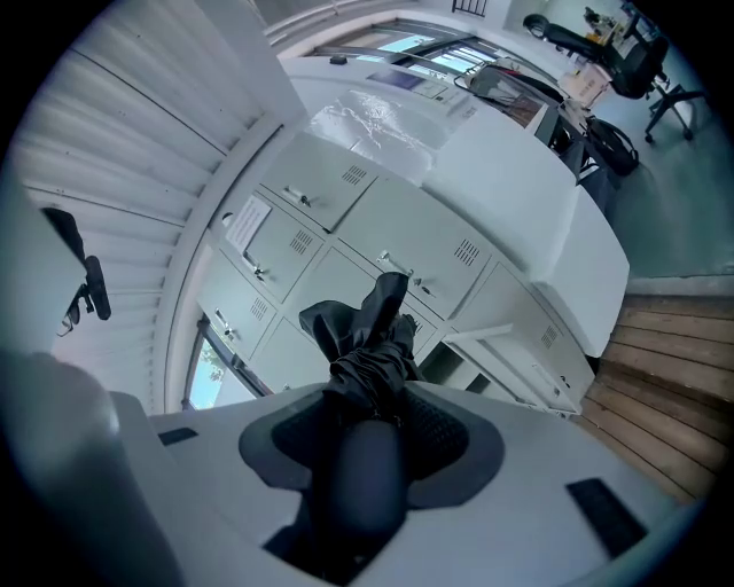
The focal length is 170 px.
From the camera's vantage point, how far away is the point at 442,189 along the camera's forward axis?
54.0 centimetres

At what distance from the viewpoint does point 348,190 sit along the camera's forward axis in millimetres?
576

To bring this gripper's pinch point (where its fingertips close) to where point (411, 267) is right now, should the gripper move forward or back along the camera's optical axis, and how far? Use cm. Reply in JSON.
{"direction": "forward", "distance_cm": 45.4}

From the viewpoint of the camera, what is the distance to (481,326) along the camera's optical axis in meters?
0.532

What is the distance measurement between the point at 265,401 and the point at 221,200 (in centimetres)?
191.4

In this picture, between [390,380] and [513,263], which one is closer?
[390,380]

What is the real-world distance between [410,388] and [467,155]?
0.760m

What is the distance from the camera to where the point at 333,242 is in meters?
0.591

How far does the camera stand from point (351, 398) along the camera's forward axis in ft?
0.308

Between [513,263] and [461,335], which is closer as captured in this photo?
[461,335]

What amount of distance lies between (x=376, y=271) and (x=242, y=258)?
0.580 m

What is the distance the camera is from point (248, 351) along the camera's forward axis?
0.647 m

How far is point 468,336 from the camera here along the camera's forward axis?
42.8 centimetres

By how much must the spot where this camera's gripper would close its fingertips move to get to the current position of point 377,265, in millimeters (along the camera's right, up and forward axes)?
(29, 157, 471)

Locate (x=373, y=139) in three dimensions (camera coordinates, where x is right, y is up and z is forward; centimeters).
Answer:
(0.9, 71.5, 62.9)

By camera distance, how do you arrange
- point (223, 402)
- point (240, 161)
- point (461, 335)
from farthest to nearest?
point (223, 402) > point (240, 161) > point (461, 335)

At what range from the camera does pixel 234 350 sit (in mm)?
651

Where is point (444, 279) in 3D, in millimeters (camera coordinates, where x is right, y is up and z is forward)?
(242, 57, 547)

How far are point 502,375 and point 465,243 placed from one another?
18.29 inches

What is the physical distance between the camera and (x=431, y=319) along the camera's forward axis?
56.2 cm

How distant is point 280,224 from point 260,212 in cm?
12.7

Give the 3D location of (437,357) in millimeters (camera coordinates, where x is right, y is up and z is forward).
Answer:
(342, -316, 838)

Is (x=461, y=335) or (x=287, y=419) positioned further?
(x=461, y=335)

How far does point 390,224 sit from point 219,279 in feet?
2.610

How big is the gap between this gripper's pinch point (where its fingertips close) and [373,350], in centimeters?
2.0

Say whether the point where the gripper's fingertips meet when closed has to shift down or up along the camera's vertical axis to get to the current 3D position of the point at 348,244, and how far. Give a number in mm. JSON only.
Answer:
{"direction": "up", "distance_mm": 233}

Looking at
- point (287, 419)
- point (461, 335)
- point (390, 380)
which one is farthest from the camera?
point (461, 335)
